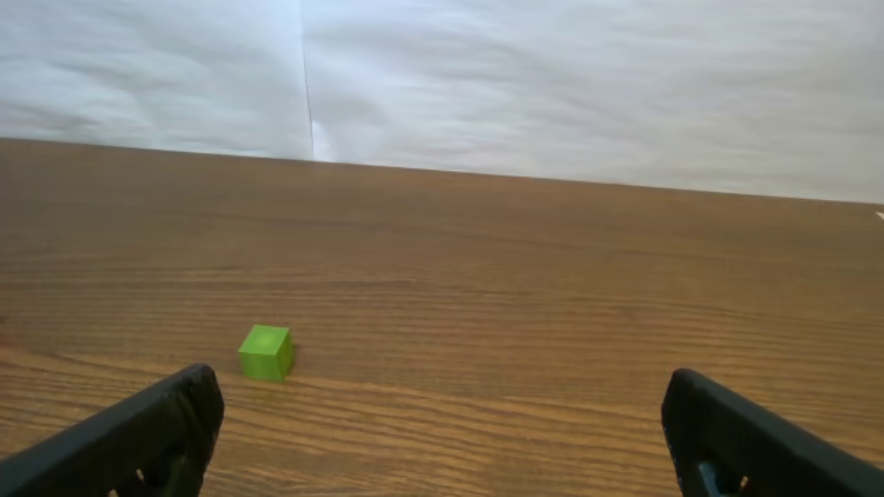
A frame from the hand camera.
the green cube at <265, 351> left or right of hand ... left
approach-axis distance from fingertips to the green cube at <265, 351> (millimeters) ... 159
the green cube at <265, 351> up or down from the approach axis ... down
